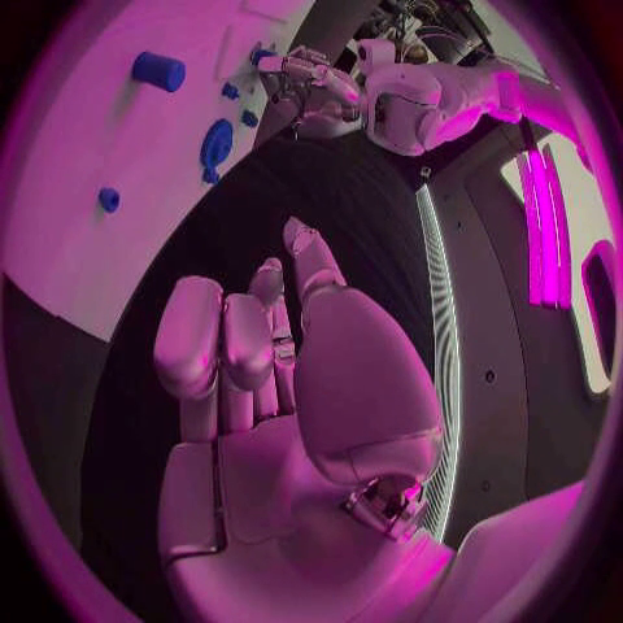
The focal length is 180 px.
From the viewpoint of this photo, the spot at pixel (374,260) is 110.1 centimeters away.
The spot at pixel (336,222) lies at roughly 95.6 centimeters from the camera.
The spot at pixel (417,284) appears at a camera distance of 143.0 centimeters.
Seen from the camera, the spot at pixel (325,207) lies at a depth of 92.5 centimeters.
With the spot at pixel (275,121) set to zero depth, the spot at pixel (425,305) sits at 110.5 centimeters.
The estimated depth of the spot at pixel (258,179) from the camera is 69.6 centimeters.
